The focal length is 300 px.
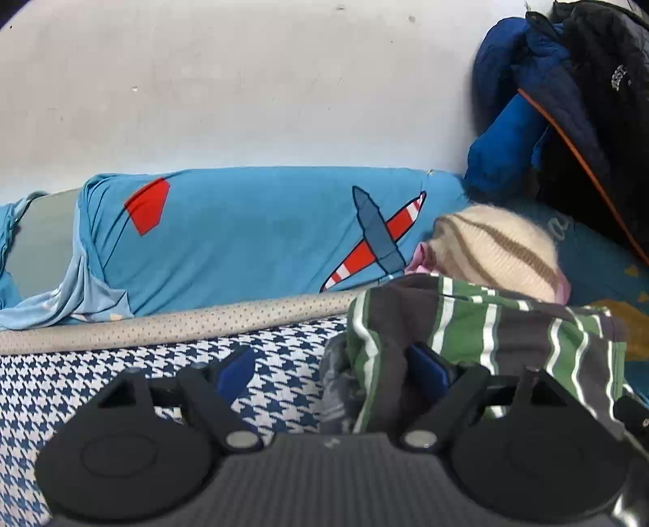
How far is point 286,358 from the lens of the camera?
1.005 feet

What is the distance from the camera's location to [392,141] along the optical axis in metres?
0.456

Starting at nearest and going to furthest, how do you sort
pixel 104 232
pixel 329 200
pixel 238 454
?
pixel 238 454 < pixel 104 232 < pixel 329 200

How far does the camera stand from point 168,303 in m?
0.323

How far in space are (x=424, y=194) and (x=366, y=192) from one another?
10.0 cm

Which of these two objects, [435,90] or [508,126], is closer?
[508,126]

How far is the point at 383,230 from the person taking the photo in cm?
41.6

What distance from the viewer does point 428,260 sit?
1.319 feet

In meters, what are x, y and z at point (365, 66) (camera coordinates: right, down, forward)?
(0.052, -0.328, 0.379)

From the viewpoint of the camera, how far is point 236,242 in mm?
343

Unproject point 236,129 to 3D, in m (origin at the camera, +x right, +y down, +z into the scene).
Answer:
(-0.128, -0.203, 0.360)

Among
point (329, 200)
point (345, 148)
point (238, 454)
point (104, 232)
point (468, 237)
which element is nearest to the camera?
point (238, 454)

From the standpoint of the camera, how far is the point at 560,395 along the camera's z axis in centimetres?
6.9

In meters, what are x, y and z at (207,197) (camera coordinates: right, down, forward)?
(-0.144, -0.095, 0.322)

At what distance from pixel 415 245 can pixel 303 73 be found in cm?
30.4

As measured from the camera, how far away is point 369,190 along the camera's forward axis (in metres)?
0.400

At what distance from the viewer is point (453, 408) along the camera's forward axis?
0.070 metres

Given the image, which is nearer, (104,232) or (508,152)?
(104,232)

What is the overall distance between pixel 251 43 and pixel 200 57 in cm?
7.1

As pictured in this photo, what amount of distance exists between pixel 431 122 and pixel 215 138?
1.194 ft

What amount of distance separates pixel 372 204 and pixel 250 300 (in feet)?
0.672

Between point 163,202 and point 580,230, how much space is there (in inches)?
22.68

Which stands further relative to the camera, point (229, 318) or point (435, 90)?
point (435, 90)
